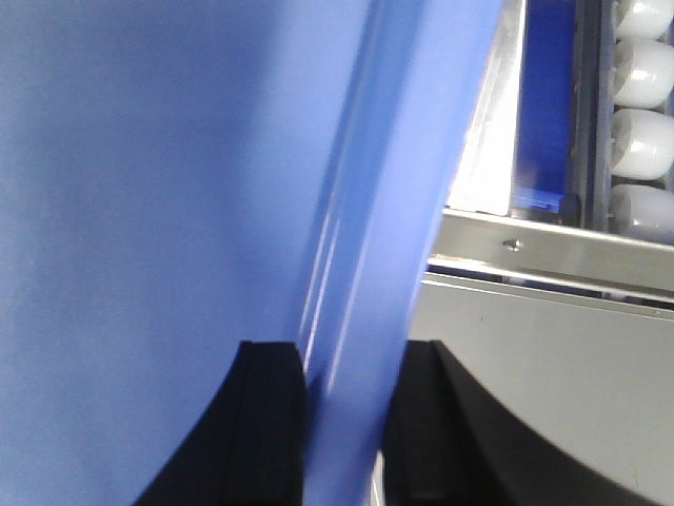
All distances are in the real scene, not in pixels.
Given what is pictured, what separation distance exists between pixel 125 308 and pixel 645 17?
27.8 cm

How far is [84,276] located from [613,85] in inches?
9.84

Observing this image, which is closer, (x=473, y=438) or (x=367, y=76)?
(x=473, y=438)

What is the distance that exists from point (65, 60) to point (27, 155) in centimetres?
3.6

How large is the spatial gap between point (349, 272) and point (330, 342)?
0.55 inches

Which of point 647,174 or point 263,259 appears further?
point 647,174

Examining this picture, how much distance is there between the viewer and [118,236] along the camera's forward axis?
0.182m

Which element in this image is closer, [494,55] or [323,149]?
[323,149]

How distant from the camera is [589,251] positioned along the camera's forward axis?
0.230m

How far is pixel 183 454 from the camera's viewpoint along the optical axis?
0.074 meters

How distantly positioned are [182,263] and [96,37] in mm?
86

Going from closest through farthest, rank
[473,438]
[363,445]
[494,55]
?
[473,438] < [363,445] < [494,55]

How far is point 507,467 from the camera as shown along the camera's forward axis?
0.067m

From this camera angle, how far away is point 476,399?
8.6cm

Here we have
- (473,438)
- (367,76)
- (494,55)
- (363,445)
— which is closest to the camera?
(473,438)

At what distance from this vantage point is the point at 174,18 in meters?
0.191

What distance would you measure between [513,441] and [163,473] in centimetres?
4.8

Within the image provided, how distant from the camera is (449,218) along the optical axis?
0.222m

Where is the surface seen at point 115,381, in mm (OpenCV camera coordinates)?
(-76, 50, 181)

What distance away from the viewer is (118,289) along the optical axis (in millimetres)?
181

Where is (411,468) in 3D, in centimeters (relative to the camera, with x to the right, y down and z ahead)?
(1.1, 3.4, 7.6)

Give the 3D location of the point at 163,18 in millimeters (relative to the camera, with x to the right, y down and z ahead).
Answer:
(-62, -79, 190)

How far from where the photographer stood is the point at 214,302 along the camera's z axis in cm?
18.4
